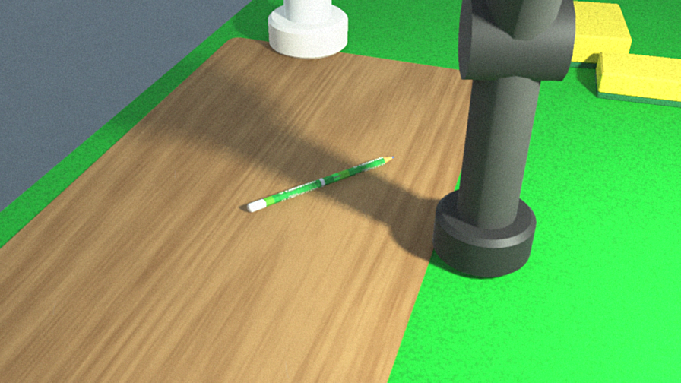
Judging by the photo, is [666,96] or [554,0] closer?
[554,0]

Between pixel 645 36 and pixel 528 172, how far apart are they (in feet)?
1.16

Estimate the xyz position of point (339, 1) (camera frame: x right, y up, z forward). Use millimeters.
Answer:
(-2, 250, 965)

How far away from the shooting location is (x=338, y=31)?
814mm

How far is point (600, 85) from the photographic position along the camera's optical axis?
74.5cm

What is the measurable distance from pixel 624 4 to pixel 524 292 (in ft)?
1.95

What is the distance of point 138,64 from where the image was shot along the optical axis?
90.53 inches

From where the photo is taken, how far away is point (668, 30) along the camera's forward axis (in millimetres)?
895

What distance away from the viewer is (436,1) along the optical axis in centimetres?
96.6

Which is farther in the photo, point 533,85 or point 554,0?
point 533,85

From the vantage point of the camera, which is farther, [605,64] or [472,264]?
[605,64]

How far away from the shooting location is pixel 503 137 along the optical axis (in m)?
0.47

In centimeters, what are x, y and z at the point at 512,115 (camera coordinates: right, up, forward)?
(10.9, 4.8, 46.6)

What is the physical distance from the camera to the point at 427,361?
468 millimetres

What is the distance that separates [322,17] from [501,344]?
1.512 ft

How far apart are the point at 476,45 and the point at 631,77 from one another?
14.47 inches

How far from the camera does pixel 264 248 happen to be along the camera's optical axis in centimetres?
55.4

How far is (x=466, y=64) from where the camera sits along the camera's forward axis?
0.45 meters

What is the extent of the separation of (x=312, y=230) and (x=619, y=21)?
469 millimetres

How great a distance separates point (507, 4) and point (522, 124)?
0.09 meters

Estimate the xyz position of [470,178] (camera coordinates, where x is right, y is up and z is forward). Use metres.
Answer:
(0.089, 0.009, 0.504)

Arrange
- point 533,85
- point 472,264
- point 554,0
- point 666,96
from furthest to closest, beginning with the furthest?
point 666,96
point 472,264
point 533,85
point 554,0

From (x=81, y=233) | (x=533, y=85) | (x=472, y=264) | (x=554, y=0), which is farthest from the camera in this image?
(x=81, y=233)
